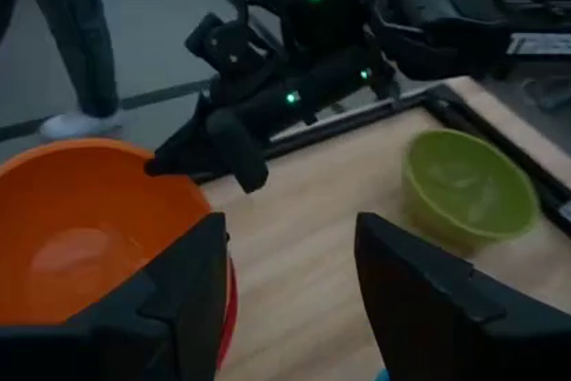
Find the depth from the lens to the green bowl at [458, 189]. Approximately 65.3 cm.
